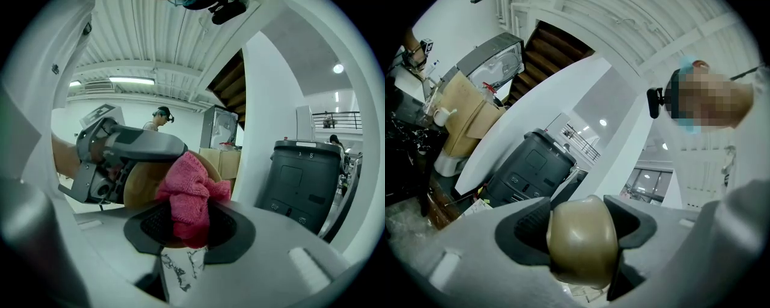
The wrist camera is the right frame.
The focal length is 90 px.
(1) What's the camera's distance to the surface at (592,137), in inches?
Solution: Approx. 239.1 inches
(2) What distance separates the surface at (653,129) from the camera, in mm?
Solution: Approx. 3980 millimetres
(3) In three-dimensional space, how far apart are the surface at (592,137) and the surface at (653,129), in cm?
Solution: Approx. 365.2 centimetres
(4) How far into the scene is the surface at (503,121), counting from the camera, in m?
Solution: Approx. 0.578 metres
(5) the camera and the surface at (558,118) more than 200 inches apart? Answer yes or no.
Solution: No
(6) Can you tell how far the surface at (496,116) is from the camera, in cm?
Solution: Approx. 54.9 centimetres
